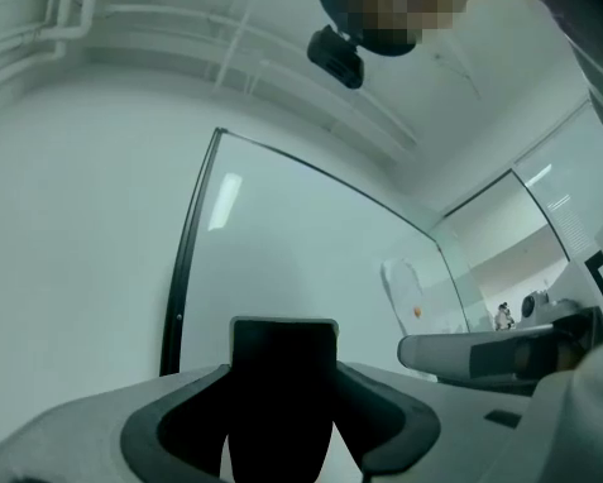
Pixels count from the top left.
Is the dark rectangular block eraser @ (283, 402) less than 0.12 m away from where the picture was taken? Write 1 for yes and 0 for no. 1
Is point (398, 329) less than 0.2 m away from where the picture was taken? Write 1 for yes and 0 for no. 0
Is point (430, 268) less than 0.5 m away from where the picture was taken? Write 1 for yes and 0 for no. 0
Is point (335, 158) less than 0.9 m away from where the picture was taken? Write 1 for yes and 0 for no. 0
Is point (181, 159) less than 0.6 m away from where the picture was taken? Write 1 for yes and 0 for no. 1
